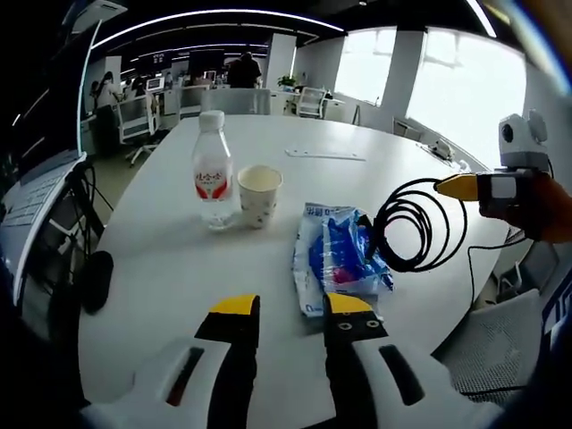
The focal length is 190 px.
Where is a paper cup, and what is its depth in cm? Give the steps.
Pixel: (259, 180)
Opposite edges: (260, 165), (260, 227)
Size in the image = 227 − 165 = 62 px
Real size ≈ 9.9 cm
Distance from the camera = focal length × real size / size in the image = 190 × 9.9 / 62 = 30.3 cm
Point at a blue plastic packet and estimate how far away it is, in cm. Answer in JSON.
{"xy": [342, 270], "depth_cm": 23.4}
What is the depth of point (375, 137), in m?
1.021
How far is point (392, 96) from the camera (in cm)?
232.8
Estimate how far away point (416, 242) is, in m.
0.325
